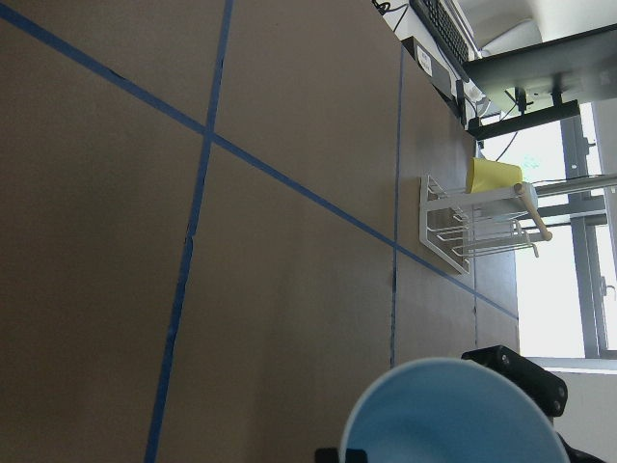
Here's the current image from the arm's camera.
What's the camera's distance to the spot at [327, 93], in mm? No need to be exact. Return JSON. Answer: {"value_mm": 609}
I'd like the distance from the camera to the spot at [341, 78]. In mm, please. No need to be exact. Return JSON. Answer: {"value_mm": 646}
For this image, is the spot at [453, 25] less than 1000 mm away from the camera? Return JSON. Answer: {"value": false}
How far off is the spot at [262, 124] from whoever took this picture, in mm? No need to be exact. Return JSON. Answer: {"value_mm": 493}
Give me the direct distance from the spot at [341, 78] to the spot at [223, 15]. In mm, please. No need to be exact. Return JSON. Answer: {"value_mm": 228}
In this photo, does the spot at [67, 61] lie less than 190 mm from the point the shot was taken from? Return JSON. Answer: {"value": false}
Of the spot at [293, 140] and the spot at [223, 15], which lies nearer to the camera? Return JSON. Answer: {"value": "spot at [223, 15]"}
